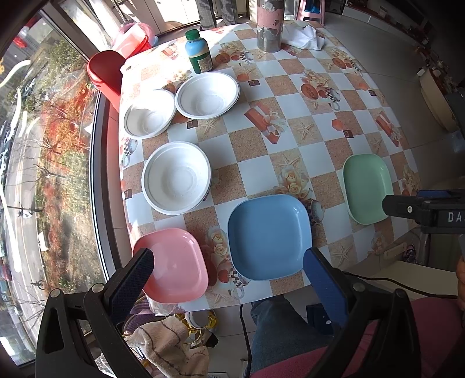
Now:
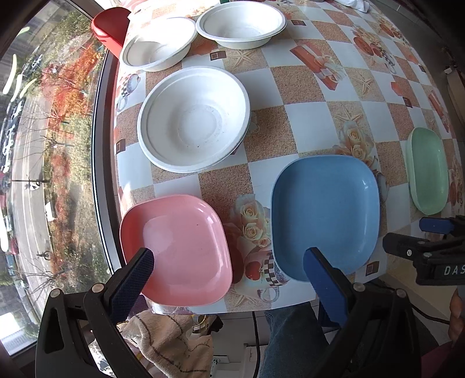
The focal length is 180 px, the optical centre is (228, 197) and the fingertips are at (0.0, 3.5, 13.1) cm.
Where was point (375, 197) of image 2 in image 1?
[305, 221]
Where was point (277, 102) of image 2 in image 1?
[233, 161]
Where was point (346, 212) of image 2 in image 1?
[284, 233]
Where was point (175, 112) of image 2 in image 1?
[165, 172]
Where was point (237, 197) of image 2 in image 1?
[208, 228]
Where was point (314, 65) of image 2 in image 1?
[262, 124]
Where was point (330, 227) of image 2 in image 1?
[273, 244]
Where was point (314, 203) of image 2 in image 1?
[260, 229]
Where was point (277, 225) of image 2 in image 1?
[234, 245]
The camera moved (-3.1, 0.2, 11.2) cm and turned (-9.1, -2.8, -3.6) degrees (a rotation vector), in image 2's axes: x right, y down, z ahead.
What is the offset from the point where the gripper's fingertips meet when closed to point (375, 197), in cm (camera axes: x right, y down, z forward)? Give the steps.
Match in image 1: (305, 221)
Lens distortion: too large to triangulate
Depth: about 16.3 cm
Right of the camera: about 17.7 cm
Down from the camera: about 0.0 cm
From the fingertips = (right, down, depth) - fingertips = (17.7, 0.0, 16.3) - (0.0, 3.5, 13.1) = (17.7, -3.5, 3.2) cm
Between the fingers? no
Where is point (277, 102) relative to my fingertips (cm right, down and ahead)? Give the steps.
Match in image 1: (233, 161)
Lens distortion: too large to triangulate
Depth: about 18.9 cm
Right of the camera: about 5.9 cm
Down from the camera: about -11.5 cm
From the fingertips = (right, down, depth) - fingertips = (5.9, -11.5, 18.9) - (0.0, 3.5, 13.1) = (5.9, -15.0, 5.8) cm
Between the fingers? no
